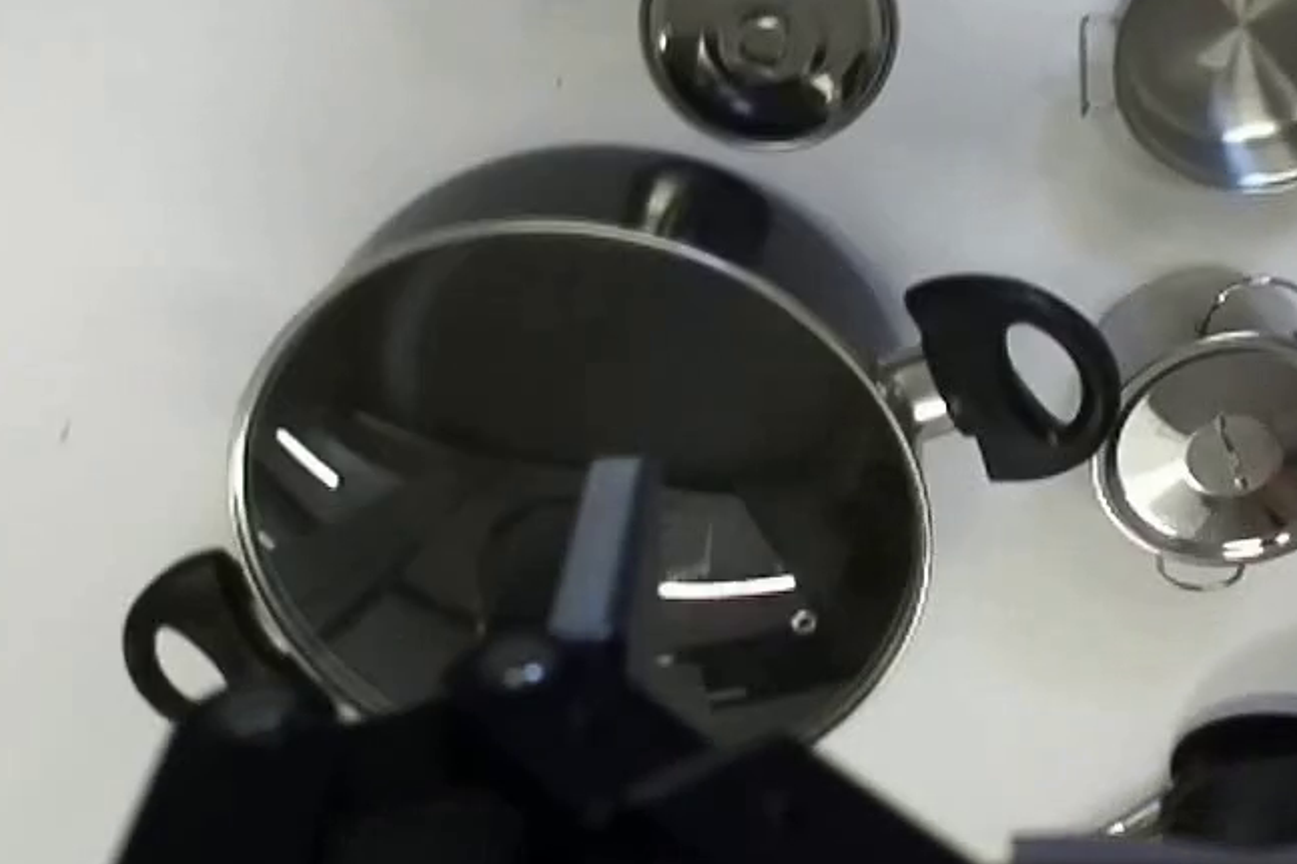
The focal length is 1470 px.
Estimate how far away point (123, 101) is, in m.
0.569
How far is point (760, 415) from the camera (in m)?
0.617
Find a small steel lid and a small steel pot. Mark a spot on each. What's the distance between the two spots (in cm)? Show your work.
Small steel lid: at (772, 29), depth ≈ 52.9 cm
Small steel pot: at (1235, 460), depth ≈ 53.4 cm
Difference across the image ≈ 22.9 cm
Depth difference = 53.4 - 52.9 = 0.5 cm
Distance = √(difference across the image² + depth difference²) = √(22.9² + 0.5²) = 22.9 cm
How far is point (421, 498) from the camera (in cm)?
62.6
